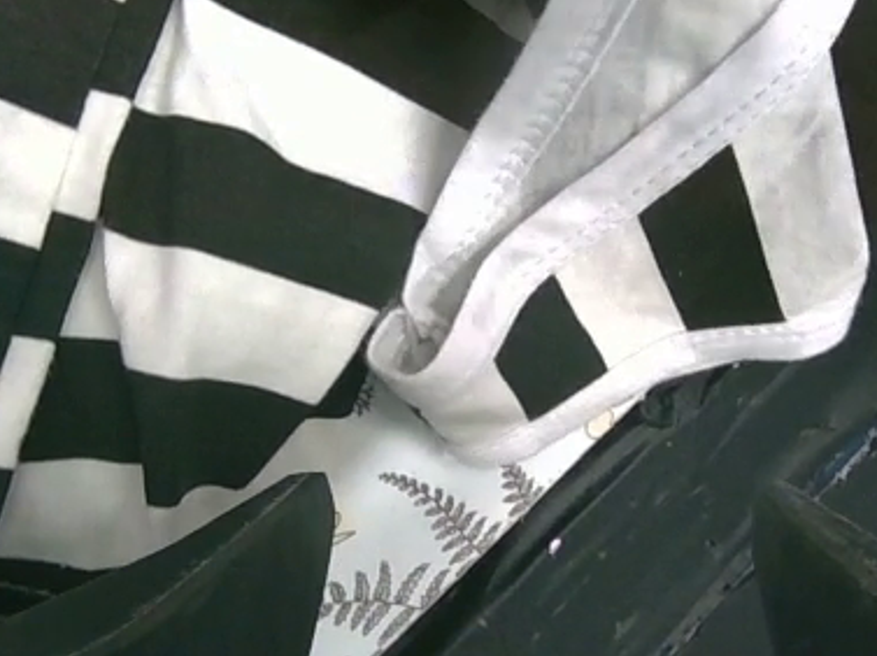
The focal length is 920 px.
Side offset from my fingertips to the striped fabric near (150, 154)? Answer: left by 57mm
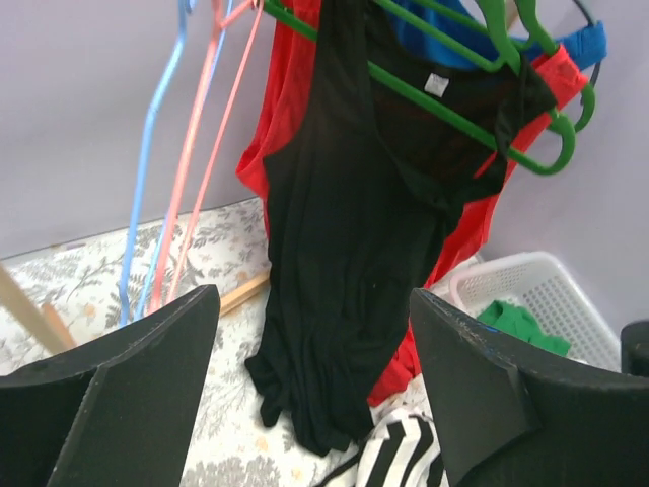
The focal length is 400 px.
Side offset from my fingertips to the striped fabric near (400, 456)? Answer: right by 102mm
